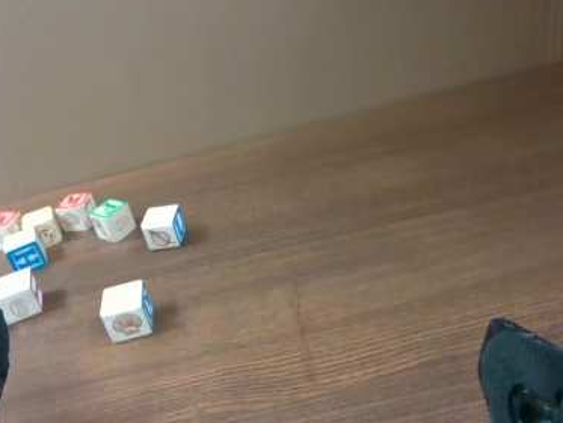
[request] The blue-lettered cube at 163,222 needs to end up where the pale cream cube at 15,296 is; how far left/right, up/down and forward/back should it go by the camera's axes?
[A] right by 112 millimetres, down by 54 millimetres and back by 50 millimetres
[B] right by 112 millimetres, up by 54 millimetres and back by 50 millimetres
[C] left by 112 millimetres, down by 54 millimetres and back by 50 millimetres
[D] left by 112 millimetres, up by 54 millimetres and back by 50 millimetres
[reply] [C] left by 112 millimetres, down by 54 millimetres and back by 50 millimetres
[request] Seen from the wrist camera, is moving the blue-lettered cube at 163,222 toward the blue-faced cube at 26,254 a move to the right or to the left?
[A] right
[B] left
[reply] [B] left
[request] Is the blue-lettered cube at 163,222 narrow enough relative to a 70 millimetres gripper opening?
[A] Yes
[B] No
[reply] [A] Yes
